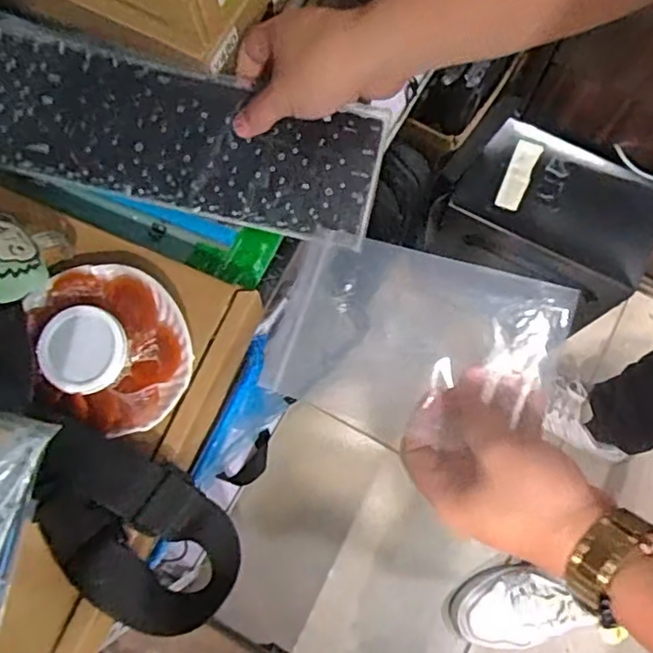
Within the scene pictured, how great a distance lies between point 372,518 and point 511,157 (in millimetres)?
619

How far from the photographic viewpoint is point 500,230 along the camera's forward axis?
84.7 cm

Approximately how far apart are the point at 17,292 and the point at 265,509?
0.789 m

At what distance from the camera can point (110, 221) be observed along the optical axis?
0.504 metres

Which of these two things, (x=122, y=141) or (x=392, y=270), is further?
(x=392, y=270)

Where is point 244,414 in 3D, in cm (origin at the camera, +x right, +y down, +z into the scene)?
(-6.9, 7.5, 53.1)

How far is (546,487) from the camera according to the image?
0.347 meters

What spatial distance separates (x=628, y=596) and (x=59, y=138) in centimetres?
48.7

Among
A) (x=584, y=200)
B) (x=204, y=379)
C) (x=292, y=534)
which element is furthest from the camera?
(x=292, y=534)

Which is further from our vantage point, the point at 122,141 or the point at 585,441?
the point at 585,441

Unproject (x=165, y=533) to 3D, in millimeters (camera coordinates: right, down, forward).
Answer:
(-106, 137, 414)

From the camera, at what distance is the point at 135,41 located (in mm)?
502

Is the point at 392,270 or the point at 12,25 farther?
the point at 392,270

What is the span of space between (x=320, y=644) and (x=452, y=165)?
0.774 meters

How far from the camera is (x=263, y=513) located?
1.087 metres

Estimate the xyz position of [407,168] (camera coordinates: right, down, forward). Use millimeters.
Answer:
(108, -211, 835)

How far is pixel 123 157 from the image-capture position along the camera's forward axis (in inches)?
19.25

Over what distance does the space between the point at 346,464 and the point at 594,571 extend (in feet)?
2.580

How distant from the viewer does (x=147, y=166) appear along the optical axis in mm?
488

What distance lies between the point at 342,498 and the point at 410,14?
0.893 meters

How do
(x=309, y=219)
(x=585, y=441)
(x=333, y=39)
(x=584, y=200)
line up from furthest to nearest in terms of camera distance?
1. (x=585, y=441)
2. (x=584, y=200)
3. (x=309, y=219)
4. (x=333, y=39)

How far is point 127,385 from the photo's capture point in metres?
0.414

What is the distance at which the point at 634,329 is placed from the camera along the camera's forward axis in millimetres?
1129
